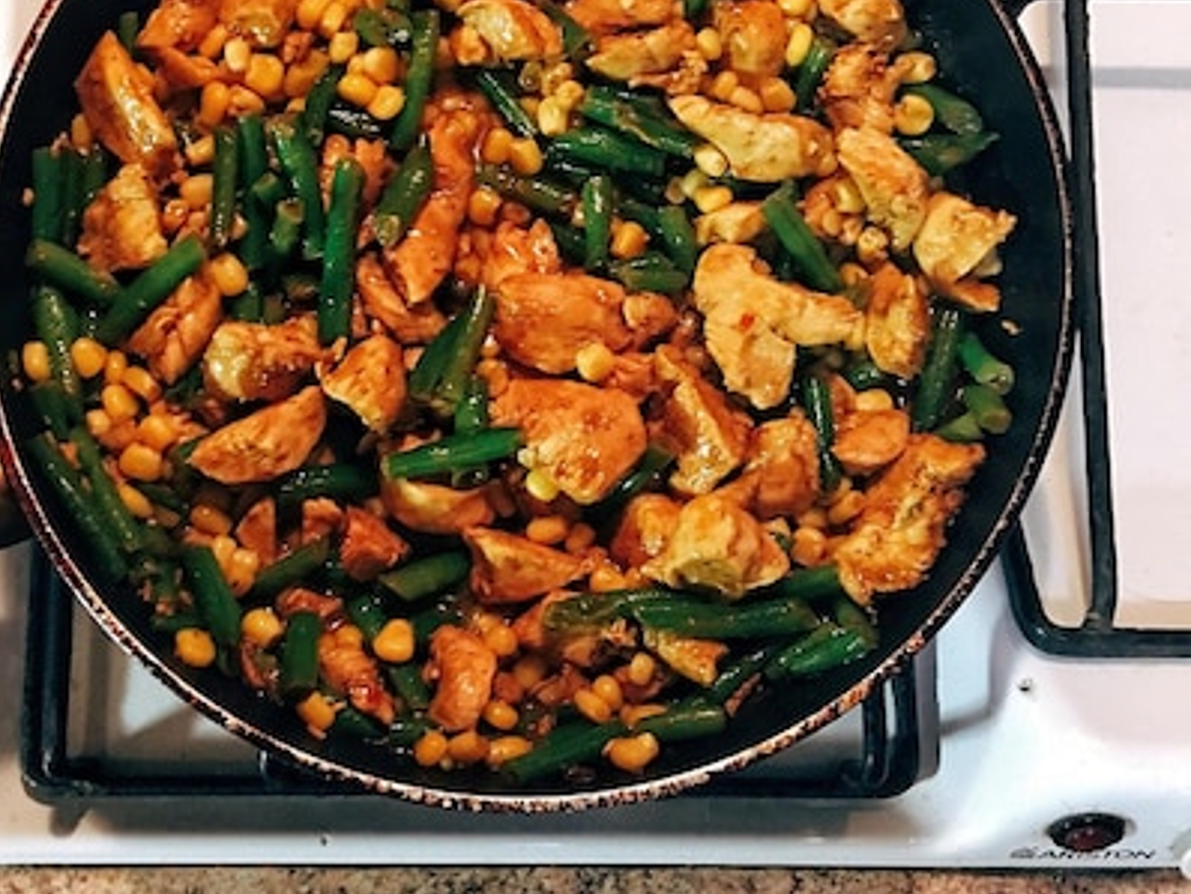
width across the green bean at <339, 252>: 0.8 centimetres
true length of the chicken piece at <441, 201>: 6.0 centimetres
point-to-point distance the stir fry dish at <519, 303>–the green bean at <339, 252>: 5.0 centimetres
